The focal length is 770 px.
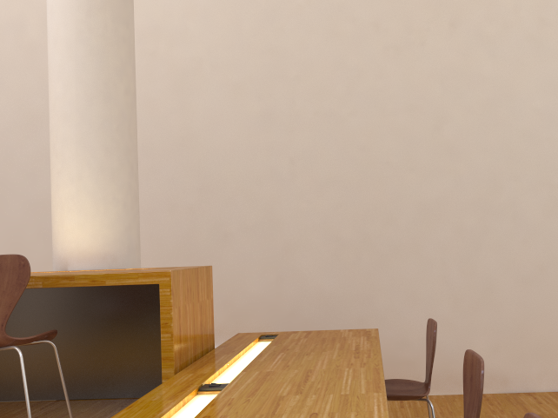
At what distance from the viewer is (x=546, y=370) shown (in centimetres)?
519

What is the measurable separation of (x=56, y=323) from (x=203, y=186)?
1997mm

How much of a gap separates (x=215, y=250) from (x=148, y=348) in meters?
1.86

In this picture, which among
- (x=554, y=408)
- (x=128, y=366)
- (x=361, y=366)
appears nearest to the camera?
(x=361, y=366)

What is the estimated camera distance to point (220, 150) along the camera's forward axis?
5528 millimetres

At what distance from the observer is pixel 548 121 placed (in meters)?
5.27

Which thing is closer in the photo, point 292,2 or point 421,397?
point 421,397

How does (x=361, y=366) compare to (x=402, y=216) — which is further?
(x=402, y=216)

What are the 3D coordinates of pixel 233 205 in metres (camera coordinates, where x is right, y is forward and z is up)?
(-0.32, 5.49, 0.02)

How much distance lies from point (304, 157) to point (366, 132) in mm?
470

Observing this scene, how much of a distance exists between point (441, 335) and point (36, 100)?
3334 mm

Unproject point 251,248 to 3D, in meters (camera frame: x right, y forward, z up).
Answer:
(-0.19, 5.47, -0.28)

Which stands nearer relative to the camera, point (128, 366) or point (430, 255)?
point (128, 366)

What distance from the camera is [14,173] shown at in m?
5.69

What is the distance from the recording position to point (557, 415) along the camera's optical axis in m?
4.45

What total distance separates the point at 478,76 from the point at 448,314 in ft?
5.52

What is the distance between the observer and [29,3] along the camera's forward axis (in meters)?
5.74

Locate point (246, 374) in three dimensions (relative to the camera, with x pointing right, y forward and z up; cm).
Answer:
(-12, 277, -59)

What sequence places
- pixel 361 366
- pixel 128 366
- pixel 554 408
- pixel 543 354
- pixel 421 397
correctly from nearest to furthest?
pixel 361 366
pixel 421 397
pixel 128 366
pixel 554 408
pixel 543 354

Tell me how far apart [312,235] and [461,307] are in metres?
1.16

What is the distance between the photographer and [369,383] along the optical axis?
246 cm

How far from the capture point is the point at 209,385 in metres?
2.59

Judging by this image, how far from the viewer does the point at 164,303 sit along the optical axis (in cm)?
294
